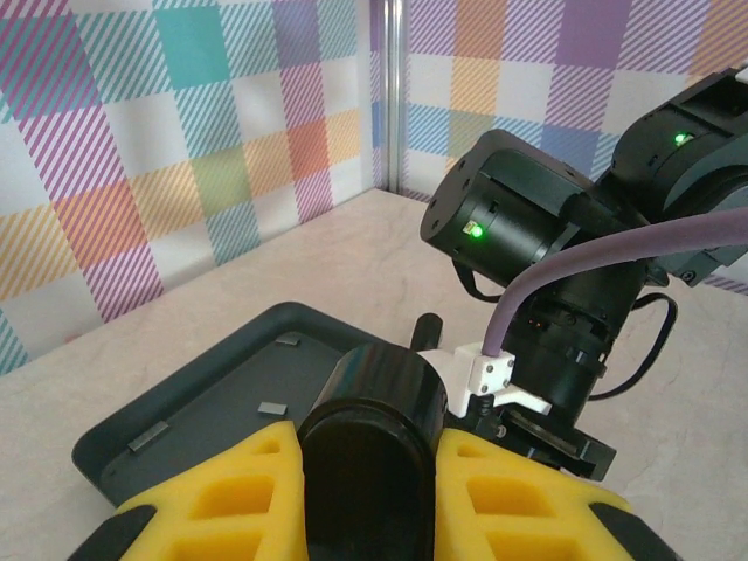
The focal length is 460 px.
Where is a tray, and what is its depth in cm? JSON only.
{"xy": [278, 359], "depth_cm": 51.9}
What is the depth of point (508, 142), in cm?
22.5
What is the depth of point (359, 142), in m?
0.876
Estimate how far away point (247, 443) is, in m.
0.083
